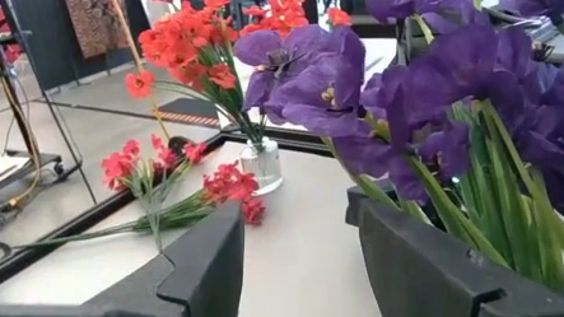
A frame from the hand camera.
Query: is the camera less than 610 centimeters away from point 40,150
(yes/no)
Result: yes
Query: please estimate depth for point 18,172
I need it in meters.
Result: 2.634
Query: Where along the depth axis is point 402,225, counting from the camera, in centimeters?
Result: 8.8
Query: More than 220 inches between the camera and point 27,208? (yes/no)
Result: no
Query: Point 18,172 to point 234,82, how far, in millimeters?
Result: 2711
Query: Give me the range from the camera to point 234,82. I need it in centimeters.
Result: 52.1
